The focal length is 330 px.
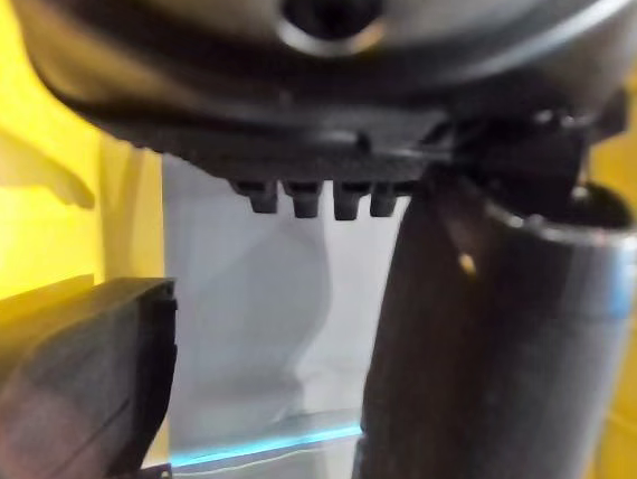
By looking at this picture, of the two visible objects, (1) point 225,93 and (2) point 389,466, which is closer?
(1) point 225,93

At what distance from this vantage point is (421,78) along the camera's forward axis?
47 mm

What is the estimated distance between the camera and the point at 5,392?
0.101m

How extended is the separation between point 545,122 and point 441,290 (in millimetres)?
31

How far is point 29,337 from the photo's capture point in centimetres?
11.8

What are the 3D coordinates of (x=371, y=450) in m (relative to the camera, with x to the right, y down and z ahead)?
(0.013, 0.050, 0.078)

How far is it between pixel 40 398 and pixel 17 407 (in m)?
0.014

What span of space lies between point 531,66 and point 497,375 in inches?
1.78

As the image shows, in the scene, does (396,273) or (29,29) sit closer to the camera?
(29,29)

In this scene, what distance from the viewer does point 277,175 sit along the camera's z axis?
0.071 m

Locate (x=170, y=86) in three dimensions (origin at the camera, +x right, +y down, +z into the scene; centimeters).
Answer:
(-2.2, -2.3, 5.1)

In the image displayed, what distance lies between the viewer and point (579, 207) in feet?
0.161

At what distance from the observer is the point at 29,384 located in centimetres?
11.3

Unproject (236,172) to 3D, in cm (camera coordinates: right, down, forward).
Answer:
(-1.7, -1.4, 6.9)

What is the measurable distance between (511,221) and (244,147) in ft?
0.146

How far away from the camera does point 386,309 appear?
71 mm

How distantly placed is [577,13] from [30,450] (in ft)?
0.580

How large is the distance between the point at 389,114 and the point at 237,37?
2.4 centimetres

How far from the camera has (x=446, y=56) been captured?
4.6cm

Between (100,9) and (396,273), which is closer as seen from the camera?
(100,9)

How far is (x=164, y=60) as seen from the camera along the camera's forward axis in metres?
0.049
